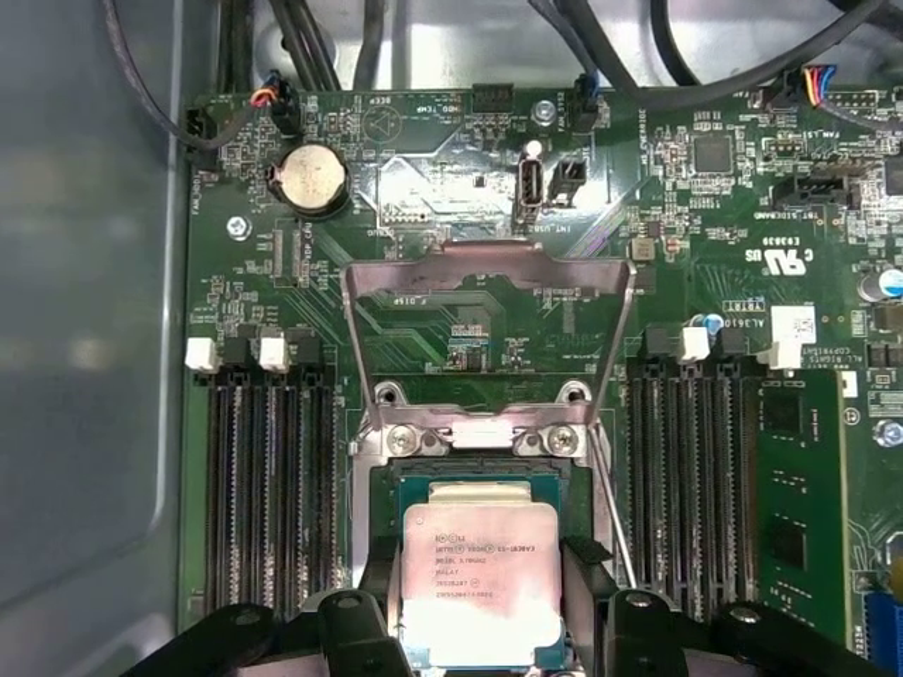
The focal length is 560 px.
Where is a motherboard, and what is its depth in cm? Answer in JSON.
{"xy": [748, 212], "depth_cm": 17.0}
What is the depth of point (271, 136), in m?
0.175
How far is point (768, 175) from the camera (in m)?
0.171
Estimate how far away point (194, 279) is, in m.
0.172
